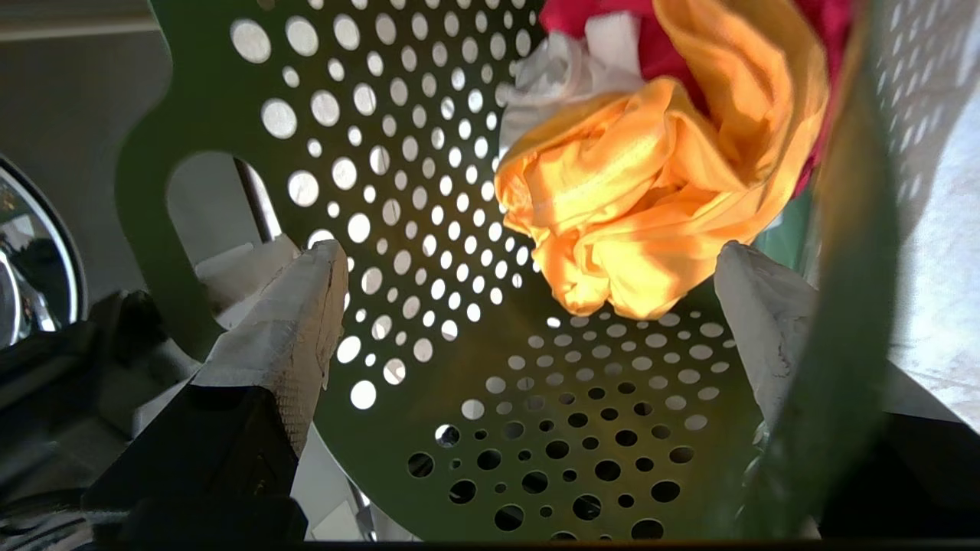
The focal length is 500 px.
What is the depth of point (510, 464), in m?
0.33
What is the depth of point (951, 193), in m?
0.32
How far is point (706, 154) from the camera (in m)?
0.24
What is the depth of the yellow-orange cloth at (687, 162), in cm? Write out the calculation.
Physical size ≈ 11.1 cm
Edges: (615, 93), (758, 231)
Size in pixels = √((758 - 615)² + (231 - 93)²) = 199 px
Distance = focal length × physical size / size in pixels = 500 × 11.1 / 199 = 27.9 cm
